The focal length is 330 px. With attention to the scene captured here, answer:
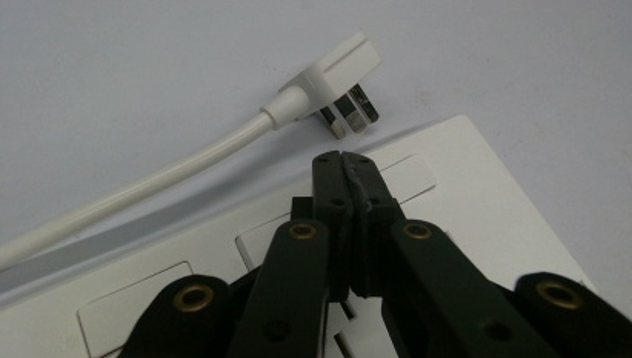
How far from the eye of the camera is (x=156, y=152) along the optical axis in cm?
13.4

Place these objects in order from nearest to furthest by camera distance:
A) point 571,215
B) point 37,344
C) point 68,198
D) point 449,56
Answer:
point 37,344 → point 68,198 → point 571,215 → point 449,56

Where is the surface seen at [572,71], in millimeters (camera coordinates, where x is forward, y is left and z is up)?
(202, -157, 66)

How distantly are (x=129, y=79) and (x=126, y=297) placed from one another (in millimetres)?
98

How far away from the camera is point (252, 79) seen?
15.6 centimetres

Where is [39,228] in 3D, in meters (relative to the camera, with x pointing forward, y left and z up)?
(0.102, 0.086, -0.015)

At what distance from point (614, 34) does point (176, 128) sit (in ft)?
0.946

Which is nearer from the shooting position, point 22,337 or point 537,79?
point 22,337

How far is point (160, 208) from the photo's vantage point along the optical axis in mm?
126

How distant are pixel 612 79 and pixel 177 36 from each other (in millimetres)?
257

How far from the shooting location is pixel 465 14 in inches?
7.93

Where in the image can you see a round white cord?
[146, 185]

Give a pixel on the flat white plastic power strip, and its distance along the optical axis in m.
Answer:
(485, 202), 0.122 m

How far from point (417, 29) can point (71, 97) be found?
0.174 metres

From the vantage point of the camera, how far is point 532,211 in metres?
0.124

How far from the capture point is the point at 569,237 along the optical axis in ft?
0.507

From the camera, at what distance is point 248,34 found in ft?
0.545

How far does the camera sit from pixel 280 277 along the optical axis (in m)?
0.060

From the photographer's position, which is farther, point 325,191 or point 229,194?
point 229,194
